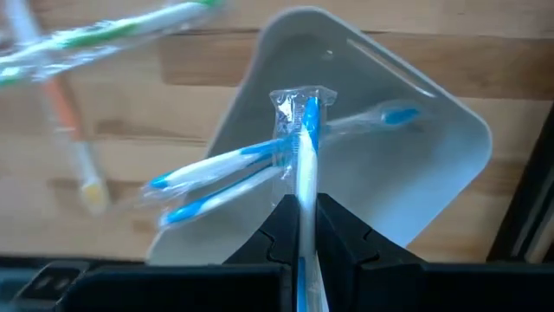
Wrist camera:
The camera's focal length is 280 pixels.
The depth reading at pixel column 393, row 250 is 6.3 centimeters.
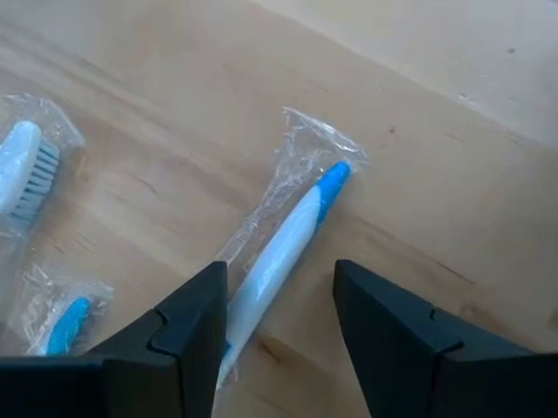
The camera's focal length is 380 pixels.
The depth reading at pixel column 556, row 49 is 12.3 centimeters.
